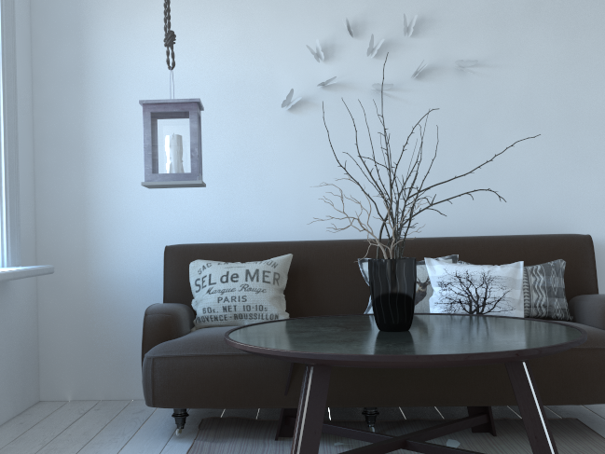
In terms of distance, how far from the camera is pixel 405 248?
13.7 feet

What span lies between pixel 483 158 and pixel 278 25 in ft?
4.24

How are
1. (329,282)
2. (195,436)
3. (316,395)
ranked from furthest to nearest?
(329,282) > (195,436) > (316,395)

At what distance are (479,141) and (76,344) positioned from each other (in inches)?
94.9

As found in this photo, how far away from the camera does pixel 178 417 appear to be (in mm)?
3543

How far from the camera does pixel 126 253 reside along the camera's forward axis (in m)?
4.42

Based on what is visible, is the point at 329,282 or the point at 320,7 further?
the point at 320,7

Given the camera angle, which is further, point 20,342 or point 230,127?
point 230,127

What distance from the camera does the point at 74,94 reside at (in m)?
4.43

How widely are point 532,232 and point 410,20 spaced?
1.29m

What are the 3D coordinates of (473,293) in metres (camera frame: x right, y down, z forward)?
(0.77, 0.30, 3.82)

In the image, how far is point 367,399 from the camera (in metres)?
3.43

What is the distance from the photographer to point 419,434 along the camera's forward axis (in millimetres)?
3154

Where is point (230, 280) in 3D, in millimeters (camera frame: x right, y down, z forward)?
(-345, 255, 3956)

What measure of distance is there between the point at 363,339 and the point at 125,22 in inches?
96.6

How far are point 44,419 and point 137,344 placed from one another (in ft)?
2.20

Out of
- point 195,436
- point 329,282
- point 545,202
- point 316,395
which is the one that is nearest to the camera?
point 316,395

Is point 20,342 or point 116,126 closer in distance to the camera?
point 20,342

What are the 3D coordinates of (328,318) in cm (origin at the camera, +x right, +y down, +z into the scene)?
(11, 40, 362)

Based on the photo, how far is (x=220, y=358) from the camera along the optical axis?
11.3 ft

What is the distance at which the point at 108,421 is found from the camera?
3887mm

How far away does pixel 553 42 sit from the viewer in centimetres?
442

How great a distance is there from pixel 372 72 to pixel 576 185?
3.98 ft
